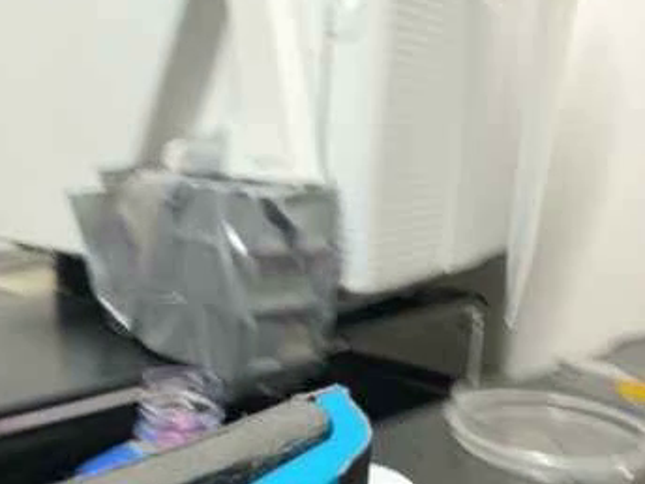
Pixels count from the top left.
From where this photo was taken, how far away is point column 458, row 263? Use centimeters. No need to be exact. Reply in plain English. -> About 66 centimeters.
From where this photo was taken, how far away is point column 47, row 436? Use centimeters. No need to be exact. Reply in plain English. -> About 42 centimeters.
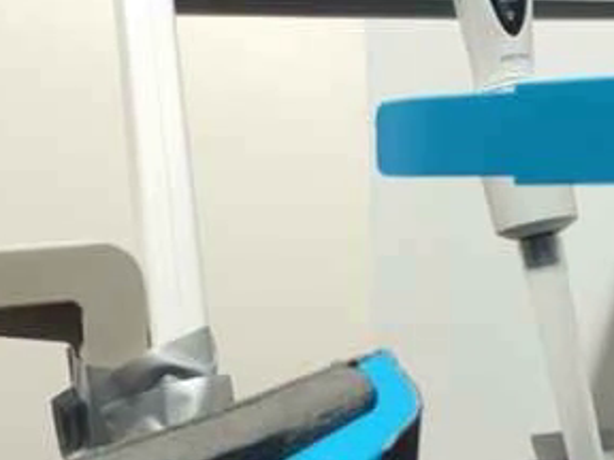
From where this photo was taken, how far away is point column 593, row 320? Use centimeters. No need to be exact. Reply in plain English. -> About 54 centimeters.
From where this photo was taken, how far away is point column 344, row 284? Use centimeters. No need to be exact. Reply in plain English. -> About 113 centimeters.
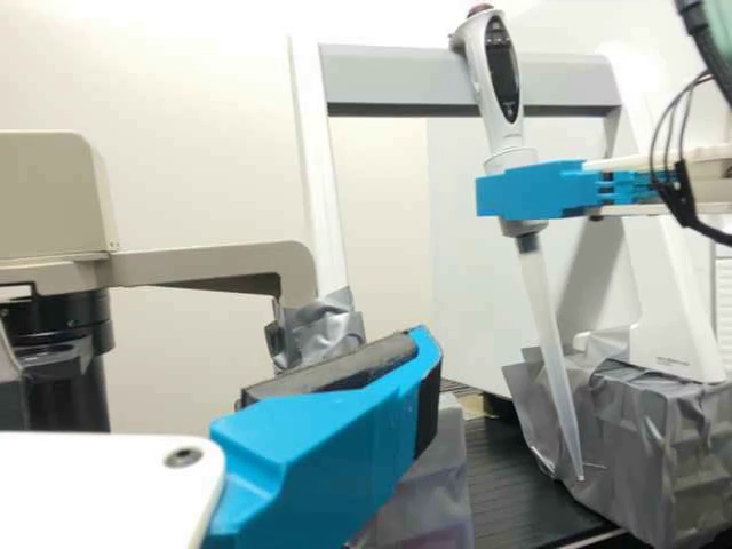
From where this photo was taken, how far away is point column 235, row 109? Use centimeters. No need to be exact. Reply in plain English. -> About 101 centimeters.
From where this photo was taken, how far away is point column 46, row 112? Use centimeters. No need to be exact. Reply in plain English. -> About 92 centimeters.
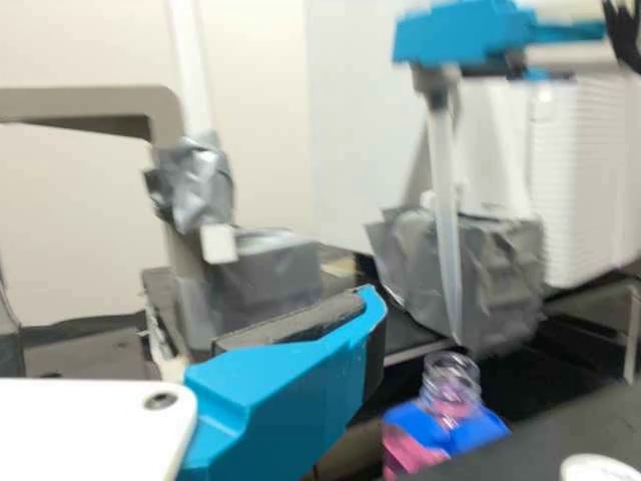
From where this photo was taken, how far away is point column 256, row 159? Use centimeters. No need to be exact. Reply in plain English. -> About 108 centimeters.
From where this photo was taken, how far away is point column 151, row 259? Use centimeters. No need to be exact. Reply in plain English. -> About 102 centimeters.
